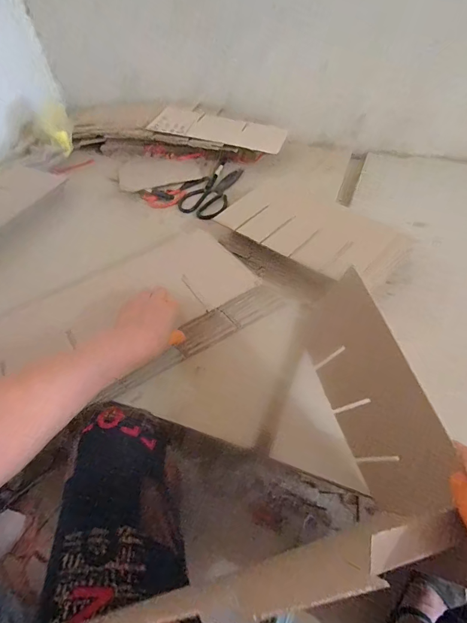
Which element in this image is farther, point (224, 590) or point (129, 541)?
point (224, 590)

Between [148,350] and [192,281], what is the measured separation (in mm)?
193

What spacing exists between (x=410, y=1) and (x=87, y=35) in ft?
2.59

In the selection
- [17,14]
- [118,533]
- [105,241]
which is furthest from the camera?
[17,14]

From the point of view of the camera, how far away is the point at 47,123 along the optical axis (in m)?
0.85

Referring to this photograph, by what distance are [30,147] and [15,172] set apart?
0.10 m

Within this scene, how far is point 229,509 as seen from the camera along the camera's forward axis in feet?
2.60

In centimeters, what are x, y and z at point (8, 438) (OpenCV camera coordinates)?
(-17.7, 10.0, 28.3)

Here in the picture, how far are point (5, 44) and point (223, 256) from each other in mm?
832

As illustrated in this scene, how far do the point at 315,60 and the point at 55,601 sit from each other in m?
1.01

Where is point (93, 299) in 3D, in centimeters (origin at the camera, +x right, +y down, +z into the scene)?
(-21.1, -1.9, 54.5)

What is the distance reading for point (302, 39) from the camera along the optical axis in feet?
2.57

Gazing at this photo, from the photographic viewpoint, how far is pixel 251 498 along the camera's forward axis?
31.37 inches

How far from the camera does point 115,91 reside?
1044 mm

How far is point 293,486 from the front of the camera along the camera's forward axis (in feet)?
2.61

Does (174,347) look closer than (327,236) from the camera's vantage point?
Yes

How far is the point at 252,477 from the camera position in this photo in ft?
2.66

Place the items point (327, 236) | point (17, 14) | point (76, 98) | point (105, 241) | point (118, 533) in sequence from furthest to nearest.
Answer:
1. point (76, 98)
2. point (17, 14)
3. point (105, 241)
4. point (327, 236)
5. point (118, 533)

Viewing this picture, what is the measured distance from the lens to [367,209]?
763 mm

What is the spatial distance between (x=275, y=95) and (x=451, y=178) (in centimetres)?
45.1

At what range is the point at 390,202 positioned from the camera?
77.2cm

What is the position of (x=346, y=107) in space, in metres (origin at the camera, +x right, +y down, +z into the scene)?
(0.268, -0.481, 0.851)
